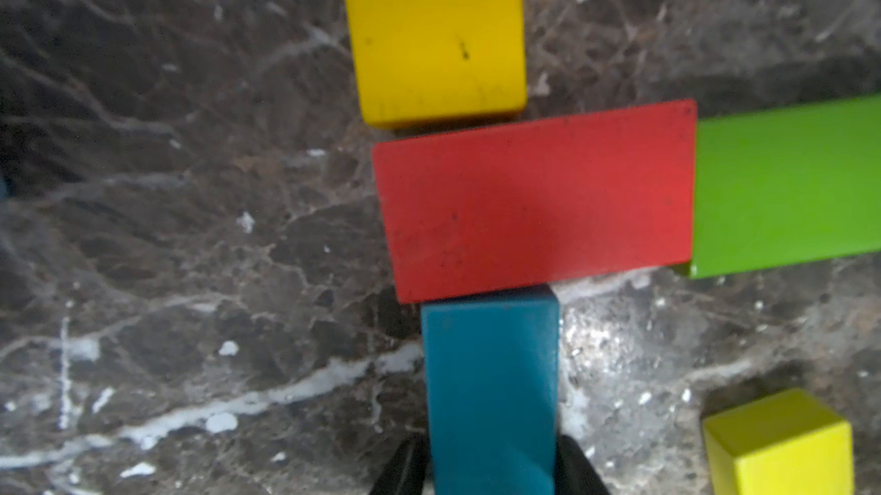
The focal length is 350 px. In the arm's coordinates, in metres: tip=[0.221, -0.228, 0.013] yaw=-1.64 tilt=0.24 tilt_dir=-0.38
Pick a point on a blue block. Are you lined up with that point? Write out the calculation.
Blue block: at (489, 336)
Going straight down, the gripper lands at: (483, 451)
Gap right in the picture: about 0.000 m
Gap up in the picture: about 0.039 m
Picture right, in the arm's axes = (cos(yaw), sin(yaw)) = (cos(-1.64), sin(-1.64)) = (-0.069, -0.998)
Picture up, in the arm's axes = (-sin(yaw), cos(yaw)) = (0.998, -0.069)
Move = gap right * picture right + gap up * picture up = 0.000 * (-0.069, -0.998) + 0.039 * (0.998, -0.069) = (0.039, -0.003) m
Target = tip + move = (0.221, -0.228) + (0.039, -0.003) = (0.260, -0.231) m
Distance to move = sqrt(0.039^2 + (-0.003)^2) = 0.039 m
Lined up (within 0.02 m)? 0.039 >= 0.02, so no
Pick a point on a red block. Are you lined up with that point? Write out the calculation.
Red block: at (516, 204)
Going straight down, the gripper lands at: (483, 451)
Gap right in the picture: about 0.006 m
Gap up in the picture: about 0.065 m
Picture right, in the arm's axes = (cos(yaw), sin(yaw)) = (cos(-1.64), sin(-1.64)) = (-0.069, -0.998)
Picture up, in the arm's axes = (-sin(yaw), cos(yaw)) = (0.998, -0.069)
Move = gap right * picture right + gap up * picture up = 0.006 * (-0.069, -0.998) + 0.065 * (0.998, -0.069) = (0.064, -0.010) m
Target = tip + move = (0.221, -0.228) + (0.064, -0.010) = (0.285, -0.238) m
Distance to move = sqrt(0.064^2 + (-0.010)^2) = 0.065 m
Lined up (within 0.02 m)? 0.065 >= 0.02, so no
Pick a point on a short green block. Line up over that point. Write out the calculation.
Short green block: at (847, 177)
Going straight down, the gripper lands at: (483, 451)
Gap right in the picture: about 0.069 m
Gap up in the picture: about 0.069 m
Picture right, in the arm's axes = (cos(yaw), sin(yaw)) = (cos(-1.64), sin(-1.64)) = (-0.069, -0.998)
Picture up, in the arm's axes = (-sin(yaw), cos(yaw)) = (0.998, -0.069)
Move = gap right * picture right + gap up * picture up = 0.069 * (-0.069, -0.998) + 0.069 * (0.998, -0.069) = (0.064, -0.074) m
Target = tip + move = (0.221, -0.228) + (0.064, -0.074) = (0.285, -0.302) m
Distance to move = sqrt(0.064^2 + (-0.074)^2) = 0.098 m
Lined up already (within 0.02 m)? 0.098 >= 0.02, so no
